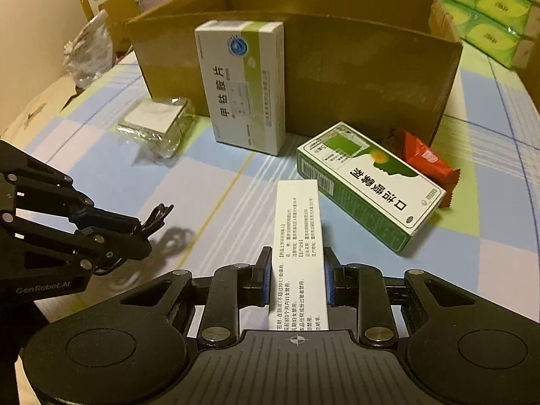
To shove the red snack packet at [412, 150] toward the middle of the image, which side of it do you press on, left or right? Right
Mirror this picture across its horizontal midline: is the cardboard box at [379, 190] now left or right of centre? Right
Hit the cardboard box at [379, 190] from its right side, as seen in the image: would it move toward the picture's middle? Yes
